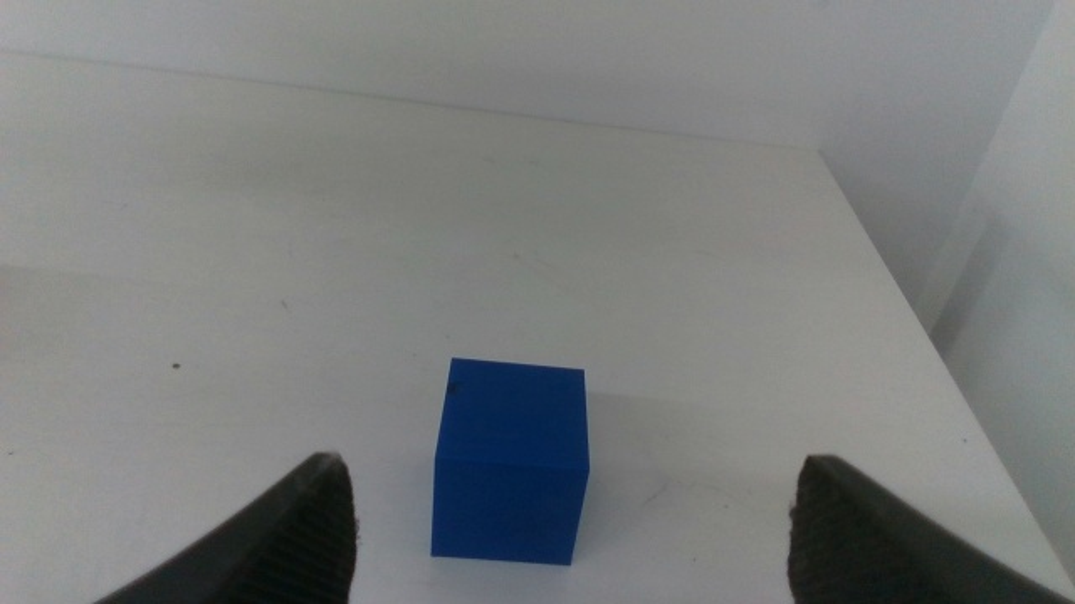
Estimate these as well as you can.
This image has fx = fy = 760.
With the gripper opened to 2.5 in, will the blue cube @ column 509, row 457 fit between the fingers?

Yes.

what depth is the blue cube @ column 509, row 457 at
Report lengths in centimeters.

24.0 cm.

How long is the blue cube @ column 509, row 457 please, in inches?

2.7 in.

